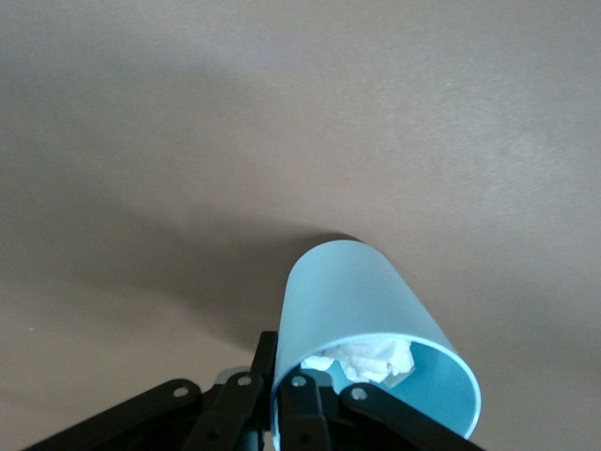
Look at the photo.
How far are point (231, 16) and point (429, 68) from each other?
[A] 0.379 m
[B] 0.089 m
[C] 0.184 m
B
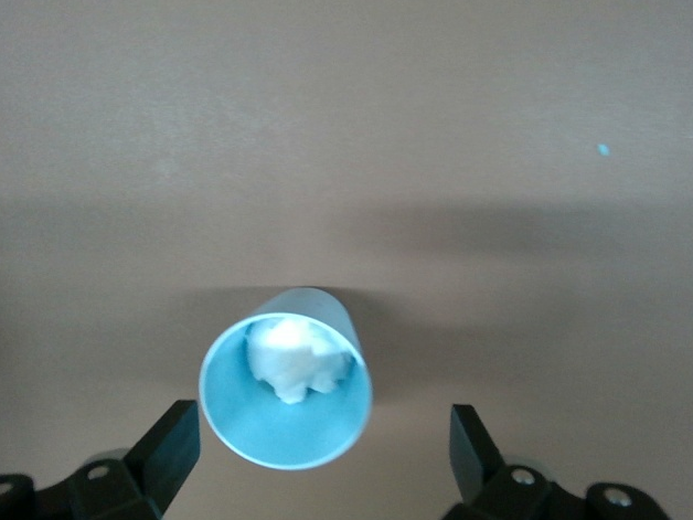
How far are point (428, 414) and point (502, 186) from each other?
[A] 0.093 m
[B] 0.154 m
B
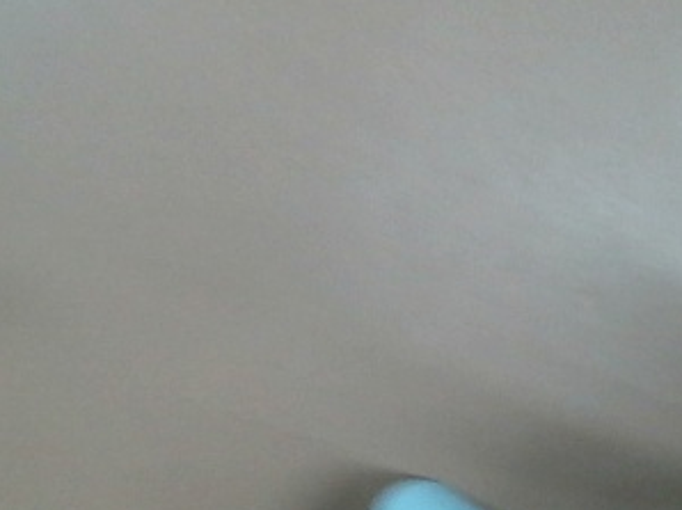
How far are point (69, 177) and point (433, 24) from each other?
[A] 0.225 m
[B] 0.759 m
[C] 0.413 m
A
